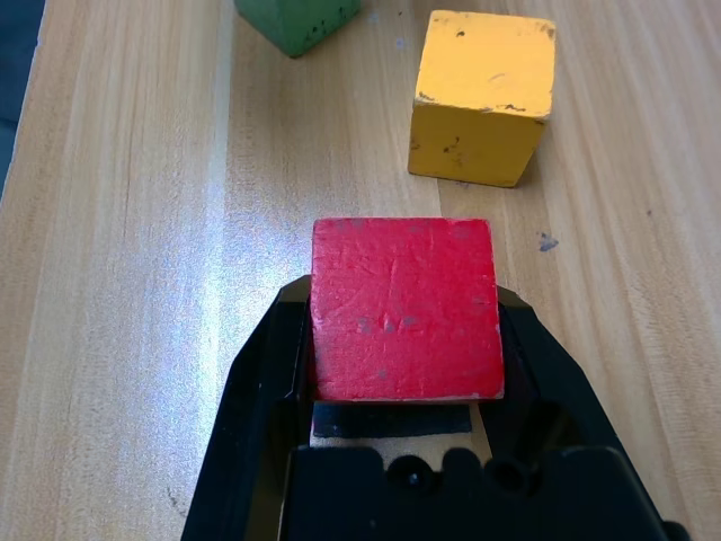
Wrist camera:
What's the distance to point (x=65, y=334) from the camera position? -> 6.0 inches.
Determine the distance from point (x=382, y=166) to point (x=325, y=109). -> 1.4 inches.
depth check: point (x=522, y=65) vs point (x=382, y=166), which is farther -> Point (x=382, y=166).
Identify whichever of point (x=325, y=109) and point (x=149, y=460) lies farther from the camera. -> Point (x=325, y=109).
